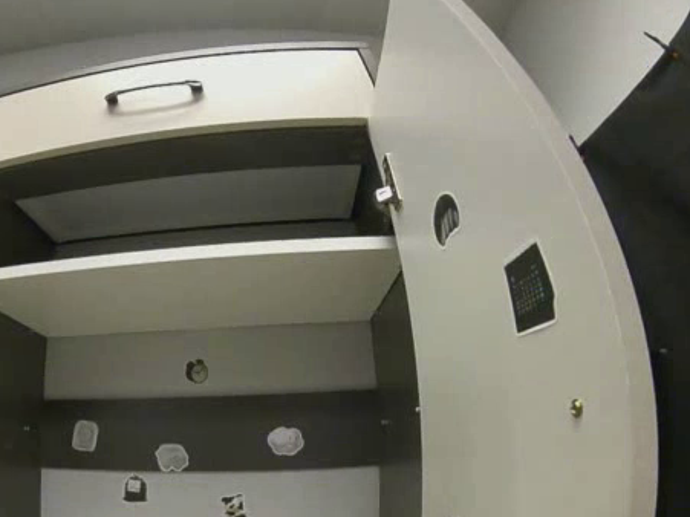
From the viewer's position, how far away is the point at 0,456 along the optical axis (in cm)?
48.8

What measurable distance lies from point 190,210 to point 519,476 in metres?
0.647

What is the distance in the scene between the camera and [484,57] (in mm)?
269

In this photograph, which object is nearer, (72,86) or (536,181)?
(536,181)

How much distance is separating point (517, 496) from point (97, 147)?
0.593 metres

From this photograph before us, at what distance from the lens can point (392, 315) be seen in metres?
0.637

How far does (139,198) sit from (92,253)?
0.186 meters

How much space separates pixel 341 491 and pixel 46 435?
517 millimetres

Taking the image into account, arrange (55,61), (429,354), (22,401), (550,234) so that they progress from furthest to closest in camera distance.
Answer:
(55,61) → (22,401) → (429,354) → (550,234)

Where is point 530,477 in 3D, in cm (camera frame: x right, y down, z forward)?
(11.1, 12.1, 23.2)

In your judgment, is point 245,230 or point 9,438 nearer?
point 9,438

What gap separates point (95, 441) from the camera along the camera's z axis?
2.225 feet

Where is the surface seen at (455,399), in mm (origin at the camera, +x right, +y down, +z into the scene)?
(91, 116, 362)

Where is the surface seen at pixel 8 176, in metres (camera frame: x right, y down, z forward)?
(-0.433, -0.150, 0.544)

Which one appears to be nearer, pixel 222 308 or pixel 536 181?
pixel 536 181

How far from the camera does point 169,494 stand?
26.17 inches

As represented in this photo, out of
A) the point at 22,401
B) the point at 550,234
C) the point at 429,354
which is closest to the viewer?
the point at 550,234

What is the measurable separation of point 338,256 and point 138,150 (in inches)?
11.45

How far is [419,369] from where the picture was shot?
461mm

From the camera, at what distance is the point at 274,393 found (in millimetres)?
765

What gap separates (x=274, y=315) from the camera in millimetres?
728

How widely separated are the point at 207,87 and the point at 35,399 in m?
0.614

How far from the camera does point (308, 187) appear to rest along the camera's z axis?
729 millimetres
